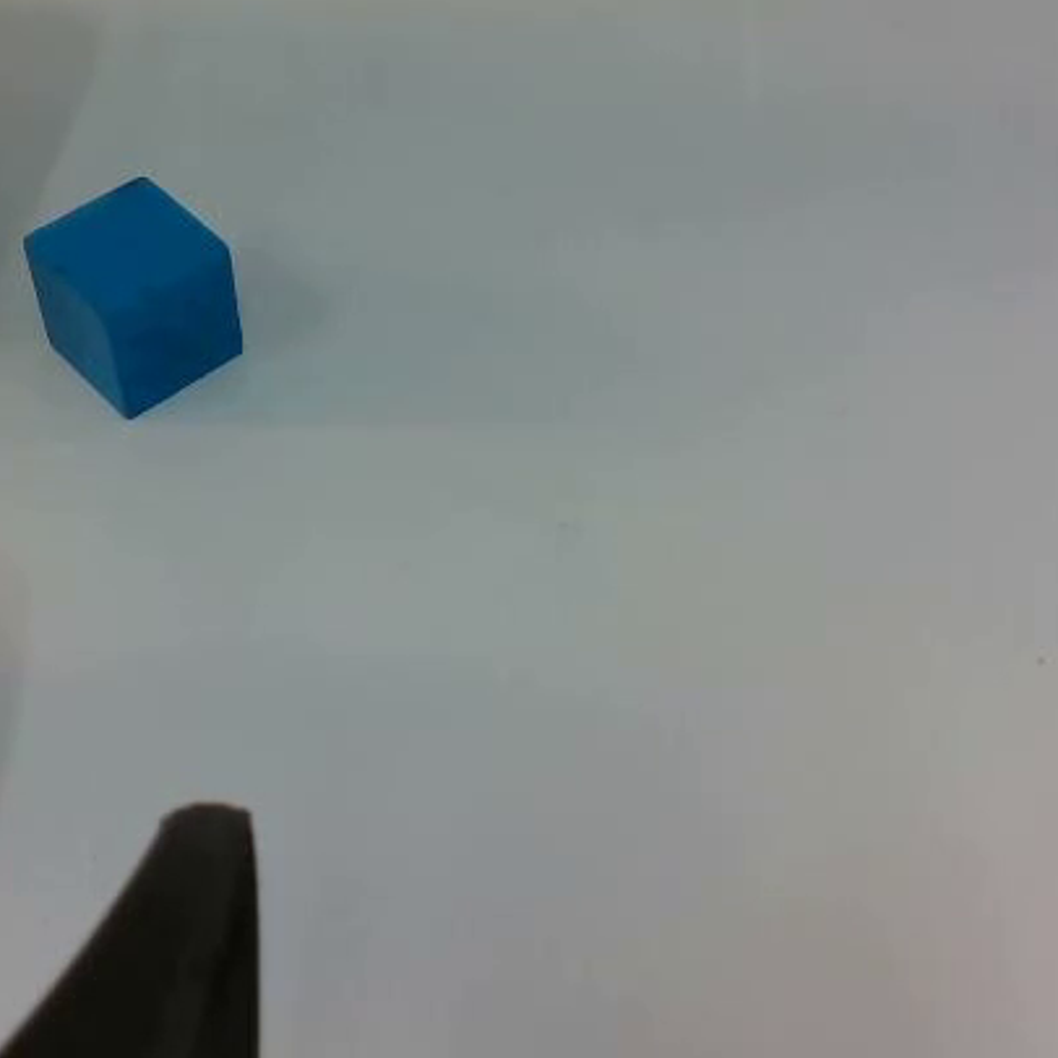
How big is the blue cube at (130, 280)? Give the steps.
Physical size ≈ 6.7 cm
Edge pixels: (86, 204), (190, 382)
Apparent size = √((190 - 86)² + (382 - 204)²) = 206 px
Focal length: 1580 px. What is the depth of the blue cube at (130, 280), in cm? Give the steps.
Distance = focal length · physical size / apparent size = 1580 · 6.7 / 206 = 51.4 cm
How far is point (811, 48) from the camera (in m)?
0.64
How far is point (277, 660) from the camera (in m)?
0.46
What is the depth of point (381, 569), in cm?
48.1
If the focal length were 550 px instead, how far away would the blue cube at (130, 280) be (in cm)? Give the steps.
Distance = focal length · physical size / apparent size = 550 · 6.7 / 206 = 17.9 cm
